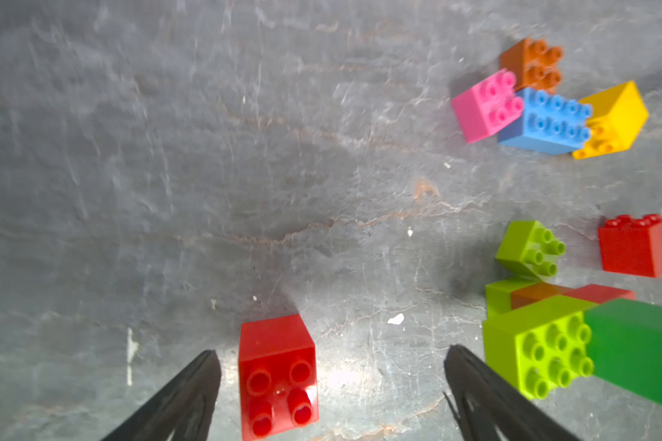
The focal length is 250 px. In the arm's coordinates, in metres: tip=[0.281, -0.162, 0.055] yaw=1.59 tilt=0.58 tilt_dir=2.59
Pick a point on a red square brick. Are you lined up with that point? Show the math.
Red square brick: pixel (279, 376)
Spot straight below the gripper: (313, 337)
Gap right in the picture: about -0.017 m
Gap up in the picture: about -0.009 m
Picture right, in the arm's axes = (cos(yaw), sin(yaw)) = (cos(1.59), sin(1.59)) = (-0.019, 1.000)
Picture up, in the arm's axes = (-sin(yaw), cos(yaw)) = (-1.000, -0.019)
Move = gap right * picture right + gap up * picture up = -0.017 * (-0.019, 1.000) + (-0.009) * (-1.000, -0.019) = (0.009, -0.017) m
Goal = tip + move = (0.281, -0.162) + (0.009, -0.017) = (0.290, -0.179) m
Distance to move = sqrt(0.009^2 + (-0.017)^2) = 0.019 m
Lined up (within 0.02 m)? 0.019 < 0.02, so yes
